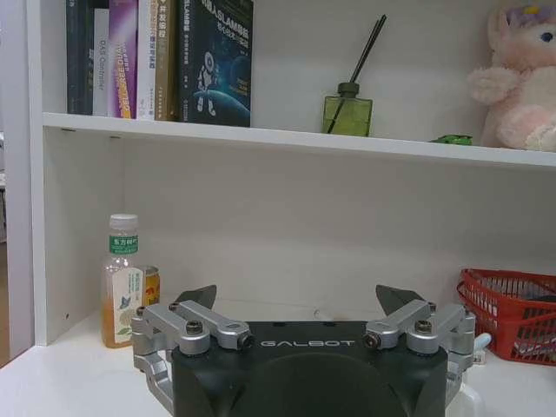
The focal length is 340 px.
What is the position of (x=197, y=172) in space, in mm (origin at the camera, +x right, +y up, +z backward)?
(-169, 87, -704)

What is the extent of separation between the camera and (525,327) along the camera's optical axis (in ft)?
1.814

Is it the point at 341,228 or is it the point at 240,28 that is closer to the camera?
the point at 240,28

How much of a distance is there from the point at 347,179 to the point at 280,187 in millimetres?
137

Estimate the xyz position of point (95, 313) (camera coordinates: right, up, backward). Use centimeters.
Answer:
(-34.1, -18.4, -63.1)

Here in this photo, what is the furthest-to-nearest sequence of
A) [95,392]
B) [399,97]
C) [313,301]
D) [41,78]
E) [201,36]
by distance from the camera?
[313,301]
[399,97]
[201,36]
[41,78]
[95,392]

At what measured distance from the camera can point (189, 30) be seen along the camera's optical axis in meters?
0.490

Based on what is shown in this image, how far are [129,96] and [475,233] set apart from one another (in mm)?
700

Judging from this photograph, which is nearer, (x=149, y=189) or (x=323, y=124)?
(x=323, y=124)

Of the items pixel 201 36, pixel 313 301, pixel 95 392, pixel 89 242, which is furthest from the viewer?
pixel 313 301

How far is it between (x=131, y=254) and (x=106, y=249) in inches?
7.29

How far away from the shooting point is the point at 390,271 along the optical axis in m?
0.723

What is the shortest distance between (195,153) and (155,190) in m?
0.118

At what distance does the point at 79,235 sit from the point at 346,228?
49.6 cm

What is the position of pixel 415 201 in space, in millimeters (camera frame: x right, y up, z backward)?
(279, 27, -700)

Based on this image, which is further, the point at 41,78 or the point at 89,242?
the point at 89,242

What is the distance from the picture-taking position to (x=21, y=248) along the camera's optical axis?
0.742 m

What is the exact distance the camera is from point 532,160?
451 millimetres

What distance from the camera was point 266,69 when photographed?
0.669 meters

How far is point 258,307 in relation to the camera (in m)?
0.715

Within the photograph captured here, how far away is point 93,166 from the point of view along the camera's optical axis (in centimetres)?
59.5

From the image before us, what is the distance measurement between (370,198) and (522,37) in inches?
14.68

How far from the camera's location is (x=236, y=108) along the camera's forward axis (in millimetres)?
623
